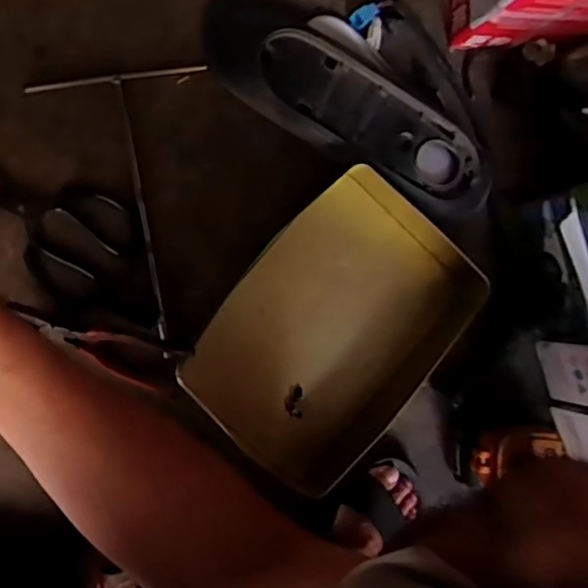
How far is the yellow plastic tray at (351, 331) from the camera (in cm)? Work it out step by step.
Opposite edges: (424, 215), (238, 448)
Physical span ≈ 31.6 cm
Apparent span = sqrt((424 - 238)^2 + (448 - 215)^2) = 298 px
Focal length ≈ 620 px
Depth = focal length * physical span / apparent span = 620 * 31.6 / 298 = 65.7 cm
